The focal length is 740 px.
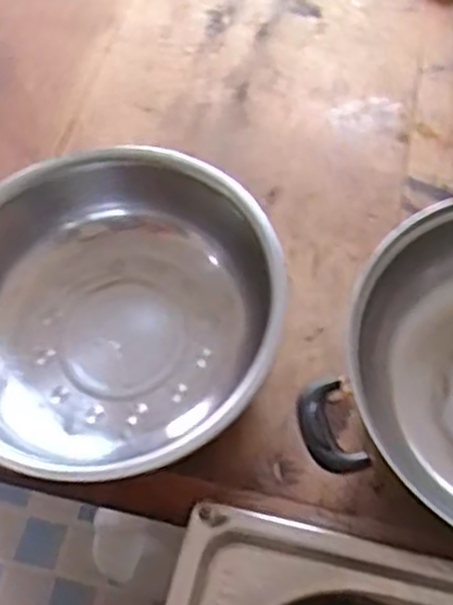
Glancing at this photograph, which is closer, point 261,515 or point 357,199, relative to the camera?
point 261,515

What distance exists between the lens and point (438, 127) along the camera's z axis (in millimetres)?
666

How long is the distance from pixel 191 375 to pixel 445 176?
287mm

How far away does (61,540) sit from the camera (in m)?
1.223

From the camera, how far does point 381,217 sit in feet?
2.054

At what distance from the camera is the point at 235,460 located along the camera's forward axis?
543 millimetres

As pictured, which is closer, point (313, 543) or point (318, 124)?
point (313, 543)

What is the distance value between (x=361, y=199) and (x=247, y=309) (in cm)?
16.6

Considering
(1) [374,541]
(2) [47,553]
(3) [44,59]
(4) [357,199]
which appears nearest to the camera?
(1) [374,541]

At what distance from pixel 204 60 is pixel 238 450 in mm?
388

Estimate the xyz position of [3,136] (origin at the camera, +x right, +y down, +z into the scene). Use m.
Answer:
(-0.206, -0.154, 0.688)

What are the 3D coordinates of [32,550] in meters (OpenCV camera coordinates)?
(-0.296, 0.379, 1.221)

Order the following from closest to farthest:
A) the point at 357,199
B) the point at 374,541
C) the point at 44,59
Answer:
the point at 374,541, the point at 357,199, the point at 44,59

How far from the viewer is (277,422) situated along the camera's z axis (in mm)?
549

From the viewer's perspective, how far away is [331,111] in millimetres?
685

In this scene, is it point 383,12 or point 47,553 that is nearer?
point 383,12

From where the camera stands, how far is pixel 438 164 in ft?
2.132

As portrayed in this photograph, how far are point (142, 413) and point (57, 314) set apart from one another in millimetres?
110

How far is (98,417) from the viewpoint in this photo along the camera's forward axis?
0.567m

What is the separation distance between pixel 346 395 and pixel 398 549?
0.359ft

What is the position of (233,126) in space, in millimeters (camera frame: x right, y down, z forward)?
(7, -166, 687)

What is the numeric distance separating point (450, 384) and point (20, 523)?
2.897 feet

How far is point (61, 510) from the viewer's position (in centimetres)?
123.7
